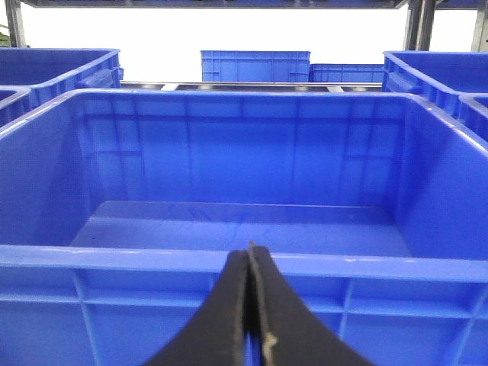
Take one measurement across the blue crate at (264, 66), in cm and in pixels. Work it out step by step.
Real size ~ 42.3 cm
Edges: (202, 66), (309, 66)
Apparent size = 309 - 202 = 107 px
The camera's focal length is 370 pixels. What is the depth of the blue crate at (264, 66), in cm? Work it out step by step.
Distance = focal length * real size / apparent size = 370 * 42.3 / 107 = 146.3 cm
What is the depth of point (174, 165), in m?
0.508
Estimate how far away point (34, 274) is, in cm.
19.5
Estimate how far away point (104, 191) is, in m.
0.528
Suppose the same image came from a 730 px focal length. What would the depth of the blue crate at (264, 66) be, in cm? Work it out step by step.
Distance = focal length * real size / apparent size = 730 * 42.3 / 107 = 288.6 cm
